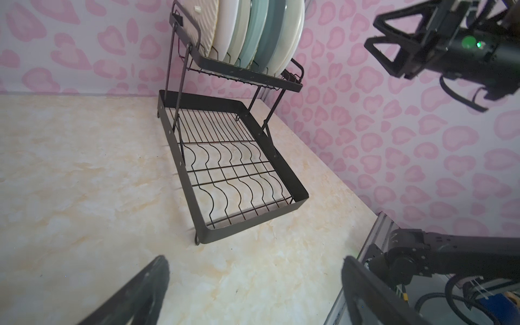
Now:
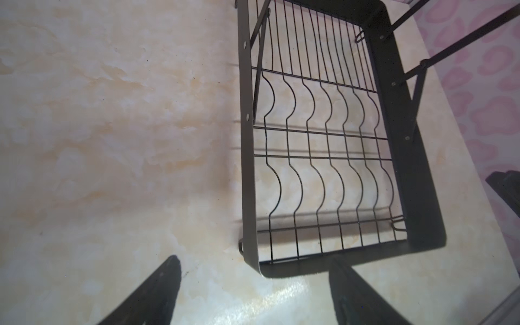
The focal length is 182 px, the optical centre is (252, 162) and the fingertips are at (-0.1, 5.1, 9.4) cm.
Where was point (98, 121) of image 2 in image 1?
[76, 194]
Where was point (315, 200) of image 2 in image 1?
[237, 204]
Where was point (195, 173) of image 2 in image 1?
[154, 208]
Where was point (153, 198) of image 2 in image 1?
[127, 230]
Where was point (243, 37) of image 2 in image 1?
[167, 128]
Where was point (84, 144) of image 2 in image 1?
[67, 211]
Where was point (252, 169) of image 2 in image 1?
[193, 194]
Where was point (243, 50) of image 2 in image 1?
[169, 135]
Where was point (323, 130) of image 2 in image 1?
[230, 165]
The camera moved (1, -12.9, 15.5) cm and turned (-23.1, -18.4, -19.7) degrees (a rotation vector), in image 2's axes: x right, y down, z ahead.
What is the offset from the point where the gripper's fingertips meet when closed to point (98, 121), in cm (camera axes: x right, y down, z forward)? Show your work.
Same point in image 1: (76, 194)
Lens distortion: small
Without the rotation = (76, 194) rotated by (23.1, 18.4, 19.7) degrees = (168, 78)
Shift in x = 168 − 98 = 70 px
Pixels from centre = 168 − 252 = -84 px
Depth = (focal length × move right − pixels from centre × move ahead) ÷ shift = (182 × 1 − (-84) × 15.5) ÷ 70 = (182 − (-1302)) ÷ 70 = 1484 ÷ 70 = 21.2 cm
Right of the camera ≈ -18.0 cm
Down from the camera ≈ -4.5 cm
From the fingertips = (right, down, depth) − fingertips = (-18.0, -4.5, 21.2) − (-0.1, 5.1, 9.4) = (-17.9, -9.6, 11.8) cm
Would the fingertips close on that exact spot? no
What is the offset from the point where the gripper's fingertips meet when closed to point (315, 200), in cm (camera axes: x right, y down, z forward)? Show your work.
Same point in image 1: (237, 204)
Lens distortion: small
Without the rotation = (237, 204) rotated by (23.1, 18.4, 19.7) degrees = (295, 133)
Shift in y = 133 − 200 = -67 px
Pixels from centre = 133 − 162 = -29 px
Depth = (focal length × move down − pixels from centre × move ahead) ÷ shift = (182 × (-12.9) − (-29) × 15.5) ÷ (-67) = (-2347.8 − (-449.5)) ÷ (-67) = -1898.3 ÷ (-67) = 28.3 cm
Right of the camera ≈ 9.7 cm
Down from the camera ≈ 5.6 cm
From the fingertips = (right, down, depth) − fingertips = (9.7, 5.6, 28.3) − (-0.1, 5.1, 9.4) = (9.8, 0.5, 18.9) cm
Would the fingertips close on that exact spot? no
